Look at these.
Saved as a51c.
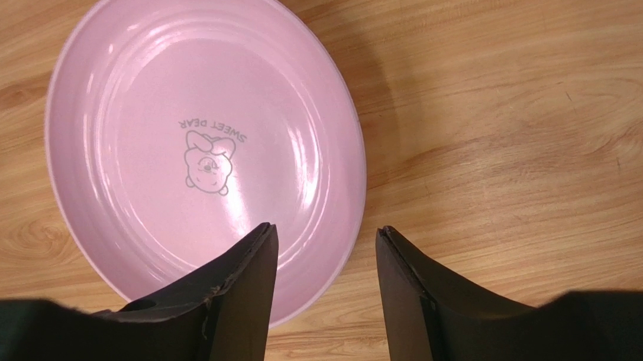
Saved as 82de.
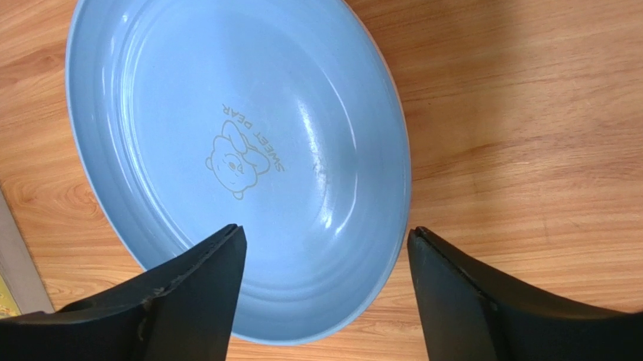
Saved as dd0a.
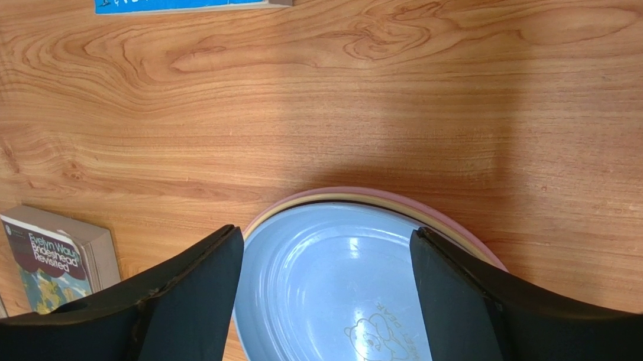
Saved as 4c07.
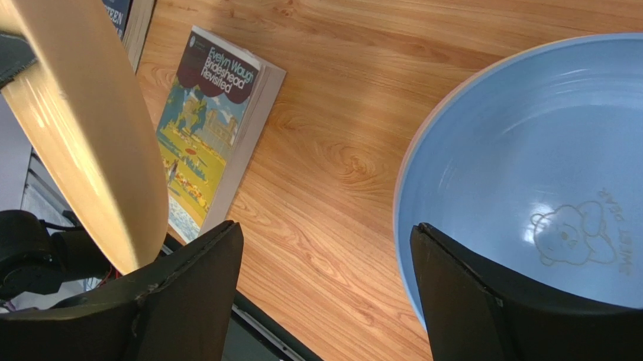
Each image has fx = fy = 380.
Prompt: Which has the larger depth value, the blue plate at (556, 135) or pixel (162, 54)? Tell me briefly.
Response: Pixel (162, 54) is farther.

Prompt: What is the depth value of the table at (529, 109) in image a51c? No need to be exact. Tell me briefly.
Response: 0.19 meters.

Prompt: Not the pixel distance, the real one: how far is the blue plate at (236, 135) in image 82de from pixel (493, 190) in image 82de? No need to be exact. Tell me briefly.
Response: It comes to 0.13 meters.

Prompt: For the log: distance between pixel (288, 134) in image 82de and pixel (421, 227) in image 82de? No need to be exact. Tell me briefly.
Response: 0.08 meters

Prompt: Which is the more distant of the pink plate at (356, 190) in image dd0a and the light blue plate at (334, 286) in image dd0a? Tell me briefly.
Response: That's the light blue plate.

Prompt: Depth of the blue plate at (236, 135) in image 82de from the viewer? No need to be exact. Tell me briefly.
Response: Estimated at 0.20 meters.

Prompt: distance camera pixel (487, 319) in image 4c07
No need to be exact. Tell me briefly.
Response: 0.08 meters, roughly.

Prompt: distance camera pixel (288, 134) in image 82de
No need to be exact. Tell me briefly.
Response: Maybe 0.18 meters.

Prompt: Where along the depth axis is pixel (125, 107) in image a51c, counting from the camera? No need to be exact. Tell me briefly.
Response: That's 0.23 meters.

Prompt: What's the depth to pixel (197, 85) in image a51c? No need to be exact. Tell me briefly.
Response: Depth: 0.22 meters.

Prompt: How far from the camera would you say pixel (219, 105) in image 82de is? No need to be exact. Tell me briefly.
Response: Roughly 0.19 meters from the viewpoint.

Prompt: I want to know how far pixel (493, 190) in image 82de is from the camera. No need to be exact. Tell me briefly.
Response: 0.19 meters or so.

